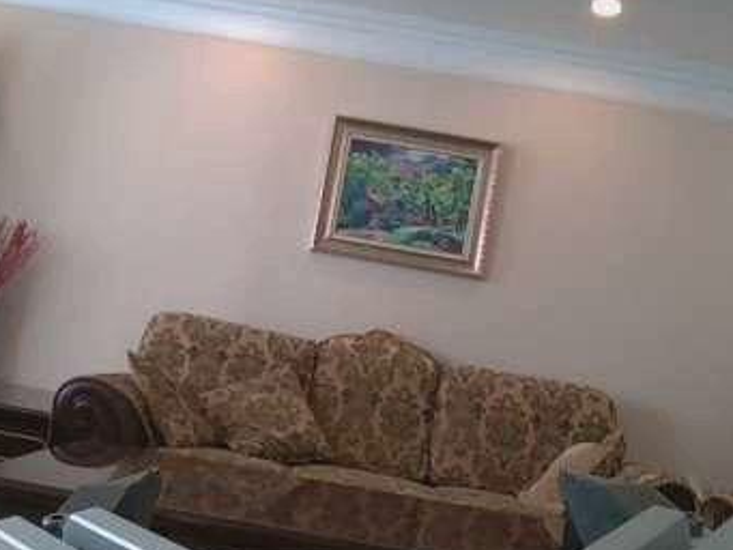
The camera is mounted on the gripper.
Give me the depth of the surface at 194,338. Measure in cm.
Depth: 357.0 cm.

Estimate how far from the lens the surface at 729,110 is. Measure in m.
Around 4.070 m.

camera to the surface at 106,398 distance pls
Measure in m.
Its depth is about 2.929 m.

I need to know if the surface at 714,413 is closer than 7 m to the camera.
yes

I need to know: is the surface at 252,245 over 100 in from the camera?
yes

